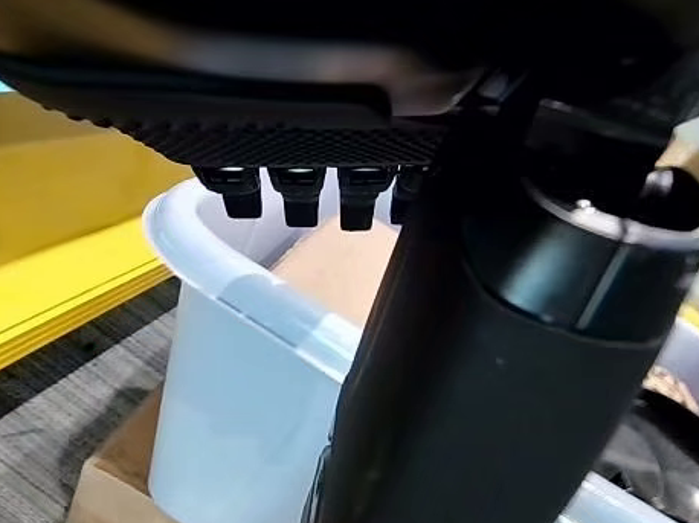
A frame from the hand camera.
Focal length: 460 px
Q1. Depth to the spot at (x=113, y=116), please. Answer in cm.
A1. 6.4

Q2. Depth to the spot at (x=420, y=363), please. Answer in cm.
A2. 6.8

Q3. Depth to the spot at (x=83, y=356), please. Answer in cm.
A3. 66.9

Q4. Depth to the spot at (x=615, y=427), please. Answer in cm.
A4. 6.7

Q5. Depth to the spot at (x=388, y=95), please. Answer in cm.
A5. 5.9

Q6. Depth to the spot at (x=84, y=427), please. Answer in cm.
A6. 59.9

